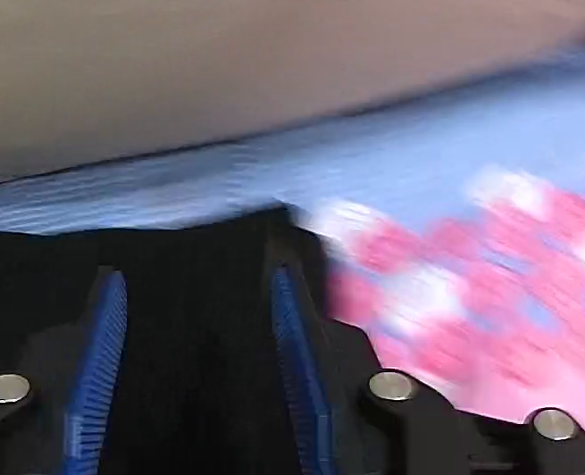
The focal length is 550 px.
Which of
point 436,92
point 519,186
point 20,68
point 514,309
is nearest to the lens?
point 20,68

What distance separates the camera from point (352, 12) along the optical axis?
243 millimetres

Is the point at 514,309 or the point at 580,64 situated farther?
the point at 580,64

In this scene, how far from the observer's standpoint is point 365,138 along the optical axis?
14.12 inches

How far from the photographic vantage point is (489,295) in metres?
0.273

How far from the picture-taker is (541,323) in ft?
0.840

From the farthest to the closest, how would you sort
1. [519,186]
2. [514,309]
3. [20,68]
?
[519,186], [514,309], [20,68]

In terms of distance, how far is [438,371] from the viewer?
0.251m

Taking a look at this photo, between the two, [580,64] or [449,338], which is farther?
[580,64]

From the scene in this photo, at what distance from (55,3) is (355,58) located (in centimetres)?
15.1

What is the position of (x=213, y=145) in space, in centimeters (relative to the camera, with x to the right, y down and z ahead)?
(-5.4, -6.3, 37.6)

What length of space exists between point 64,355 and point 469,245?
0.809 feet

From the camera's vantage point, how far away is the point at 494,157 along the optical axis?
33.2 centimetres

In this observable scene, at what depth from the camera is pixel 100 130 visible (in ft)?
0.933

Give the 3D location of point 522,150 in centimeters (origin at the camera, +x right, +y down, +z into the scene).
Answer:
(14.8, -5.0, 33.1)

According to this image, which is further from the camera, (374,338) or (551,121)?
(551,121)

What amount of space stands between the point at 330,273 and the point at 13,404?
0.233 meters

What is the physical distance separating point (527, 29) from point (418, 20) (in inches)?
3.21

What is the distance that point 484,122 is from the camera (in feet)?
1.151

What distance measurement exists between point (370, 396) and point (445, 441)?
0.57 inches

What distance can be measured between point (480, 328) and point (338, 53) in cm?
15.4

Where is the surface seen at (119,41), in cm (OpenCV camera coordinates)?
(-7.6, -8.6, 22.7)

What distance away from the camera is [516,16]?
0.275 metres
